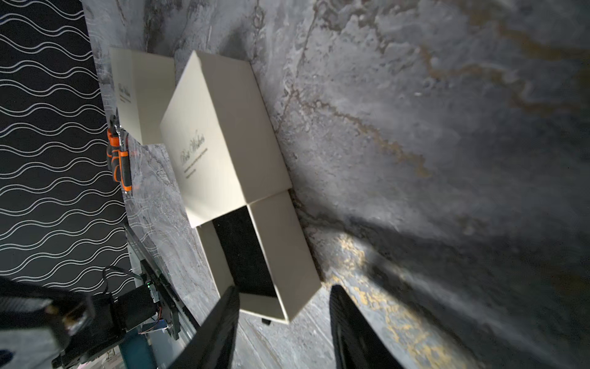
Along whichever side is longest, how long is the cream cardboard jewelry box at pixel <218, 135>? A rough figure will do. Say it as you would aloud. Answer: five inches
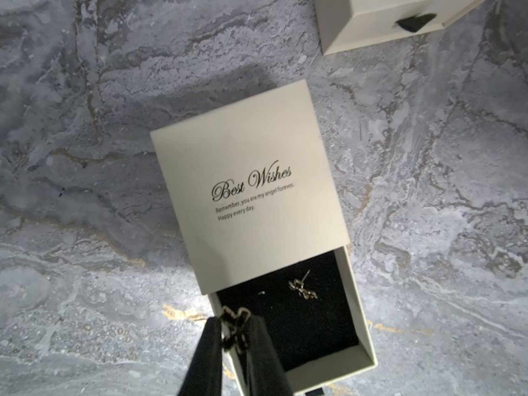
Along whichever side is longest, how long is the cream drawer-style jewelry box at pixel <242, 158>? A rough figure will do. Say it as you would aloud. Answer: six inches
